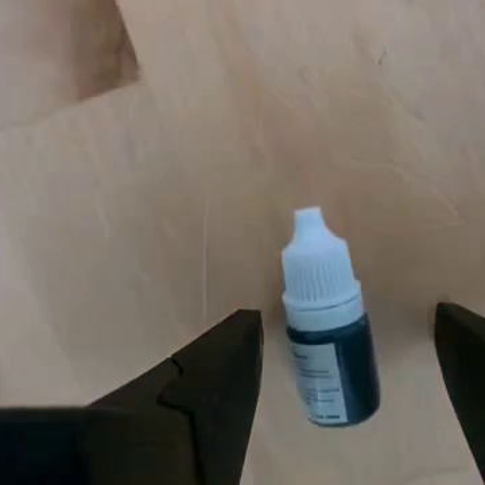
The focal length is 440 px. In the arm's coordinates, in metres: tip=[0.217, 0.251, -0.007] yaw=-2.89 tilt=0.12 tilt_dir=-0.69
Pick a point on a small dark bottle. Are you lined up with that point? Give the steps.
Small dark bottle: at (329, 330)
Going straight down, the gripper lands at: (350, 318)
Error right in the picture ≈ -0.004 m
Error up in the picture ≈ 0.003 m
Picture right, in the arm's axes = (cos(yaw), sin(yaw)) = (cos(-2.89), sin(-2.89)) = (-0.969, -0.249)
Picture up, in the arm's axes = (-sin(yaw), cos(yaw)) = (0.249, -0.969)
Move = error right * picture right + error up * picture up = -0.004 * (-0.969, -0.249) + 0.003 * (0.249, -0.969) = (0.005, -0.002) m
Target = tip + move = (0.217, 0.251) + (0.005, -0.002) = (0.222, 0.249) m
Length of the move = sqrt(0.005^2 + (-0.002)^2) = 0.005 m
Lined up (within 0.02 m)? 0.005 < 0.02, so yes
